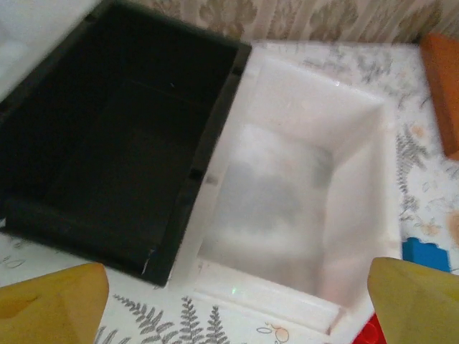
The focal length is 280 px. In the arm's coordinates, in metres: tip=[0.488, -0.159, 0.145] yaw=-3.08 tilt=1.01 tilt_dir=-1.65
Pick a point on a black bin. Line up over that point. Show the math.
Black bin: at (122, 158)
Where the gripper would land: (201, 308)
Error right in the picture ≈ -0.073 m
Error up in the picture ≈ 0.114 m
Picture right, in the arm's axes = (cos(yaw), sin(yaw)) = (cos(-3.08), sin(-3.08)) = (-0.998, -0.062)
Picture up, in the arm's axes = (-sin(yaw), cos(yaw)) = (0.062, -0.998)
Move = error right × picture right + error up × picture up = -0.073 × (-0.998, -0.062) + 0.114 × (0.062, -0.998) = (0.080, -0.109) m
Goal = tip + move = (0.488, -0.159) + (0.080, -0.109) = (0.568, -0.268) m
Distance to move = √(0.080² + (-0.109)²) = 0.135 m
Lined up to begin with (within 0.02 m)? 0.135 ≥ 0.02, so no
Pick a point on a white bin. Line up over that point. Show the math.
White bin: at (302, 193)
Where the gripper would land: (201, 308)
Error right in the picture ≈ 0.086 m
Error up in the picture ≈ 0.095 m
Picture right, in the arm's axes = (cos(yaw), sin(yaw)) = (cos(-3.08), sin(-3.08)) = (-0.998, -0.062)
Picture up, in the arm's axes = (-sin(yaw), cos(yaw)) = (0.062, -0.998)
Move = error right × picture right + error up × picture up = 0.086 × (-0.998, -0.062) + 0.095 × (0.062, -0.998) = (-0.080, -0.100) m
Goal = tip + move = (0.488, -0.159) + (-0.080, -0.100) = (0.408, -0.259) m
Distance to move = √((-0.080)² + (-0.100)²) = 0.128 m
Lined up to begin with (within 0.02 m)? 0.128 ≥ 0.02, so no
